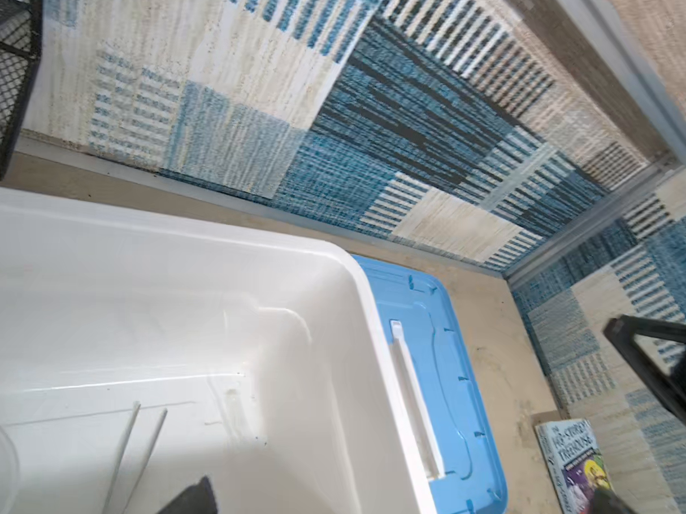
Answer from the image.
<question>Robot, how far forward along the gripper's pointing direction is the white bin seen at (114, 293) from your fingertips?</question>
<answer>~14.9 centimeters</answer>
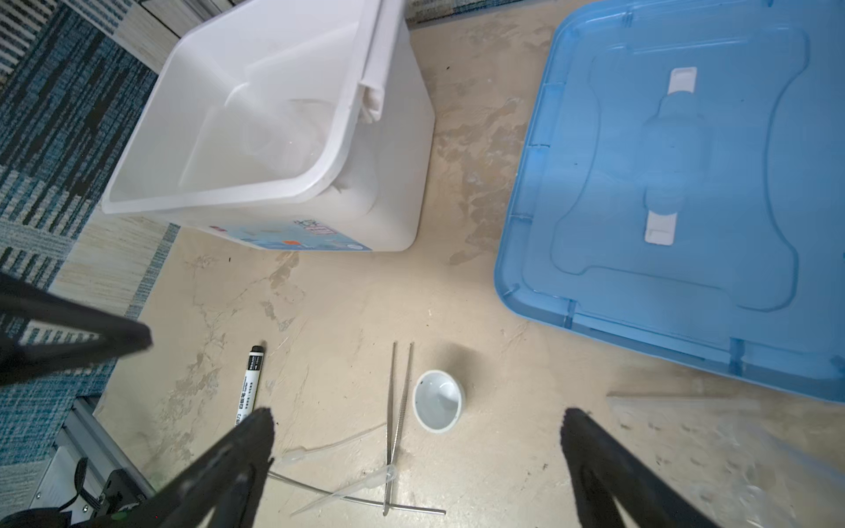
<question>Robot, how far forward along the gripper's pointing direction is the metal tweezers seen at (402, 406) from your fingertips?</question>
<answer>~14.1 centimeters</answer>
